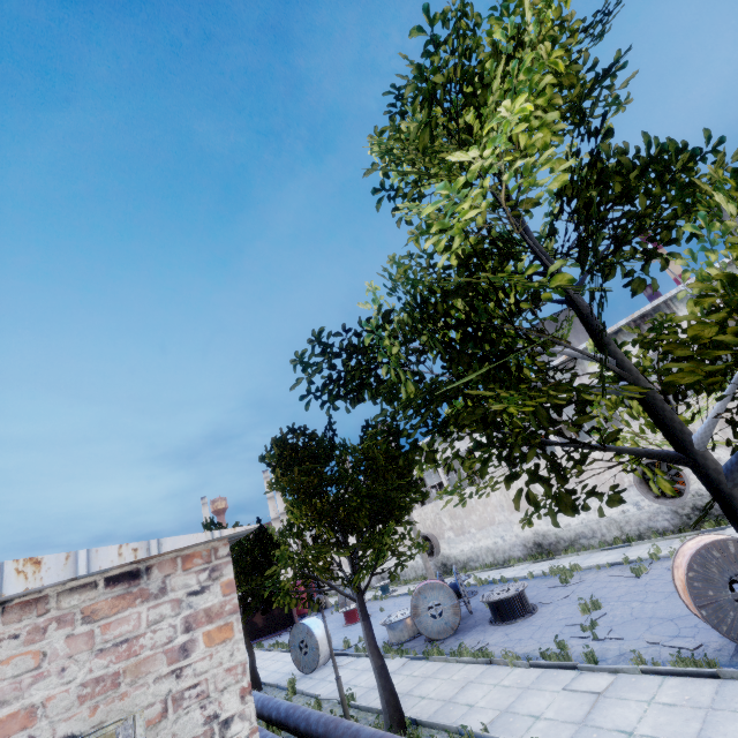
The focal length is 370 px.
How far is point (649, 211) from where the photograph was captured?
175 inches

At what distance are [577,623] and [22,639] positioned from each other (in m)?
14.4

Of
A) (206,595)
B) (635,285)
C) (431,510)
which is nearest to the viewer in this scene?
(206,595)

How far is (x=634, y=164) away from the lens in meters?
4.61

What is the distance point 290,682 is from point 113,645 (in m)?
15.9

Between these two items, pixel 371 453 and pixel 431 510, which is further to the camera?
pixel 431 510

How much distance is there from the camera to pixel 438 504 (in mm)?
29797

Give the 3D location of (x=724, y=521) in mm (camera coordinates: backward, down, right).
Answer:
(-16312, 6754, 15726)

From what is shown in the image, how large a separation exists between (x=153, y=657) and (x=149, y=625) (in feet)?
0.83

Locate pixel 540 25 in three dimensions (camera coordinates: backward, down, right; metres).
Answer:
(-4.53, -4.21, 2.10)

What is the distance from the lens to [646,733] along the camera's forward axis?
21.4 feet

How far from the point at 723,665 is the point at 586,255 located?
968cm

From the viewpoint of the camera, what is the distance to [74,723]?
2.80 metres

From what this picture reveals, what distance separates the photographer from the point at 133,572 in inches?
135

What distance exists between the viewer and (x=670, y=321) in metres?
5.52

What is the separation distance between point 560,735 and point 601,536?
1605 cm

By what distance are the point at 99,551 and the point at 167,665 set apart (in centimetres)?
117

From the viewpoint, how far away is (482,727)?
8312mm

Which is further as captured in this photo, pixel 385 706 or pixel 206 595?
pixel 385 706

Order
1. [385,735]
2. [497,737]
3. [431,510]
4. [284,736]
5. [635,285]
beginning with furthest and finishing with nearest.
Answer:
[431,510] → [284,736] → [497,737] → [385,735] → [635,285]

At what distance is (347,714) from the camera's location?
408 inches

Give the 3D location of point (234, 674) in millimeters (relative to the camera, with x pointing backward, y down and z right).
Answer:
(-3436, 2840, -1251)

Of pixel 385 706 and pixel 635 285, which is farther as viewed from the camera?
pixel 385 706
